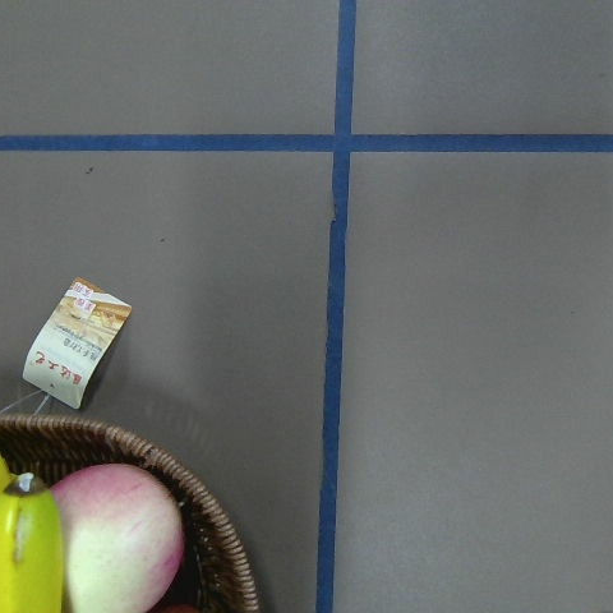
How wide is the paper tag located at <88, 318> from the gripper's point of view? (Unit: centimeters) 4.1 cm.
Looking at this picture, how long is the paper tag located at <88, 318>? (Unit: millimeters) 70 mm.
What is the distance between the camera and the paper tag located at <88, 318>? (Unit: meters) 0.365 m.
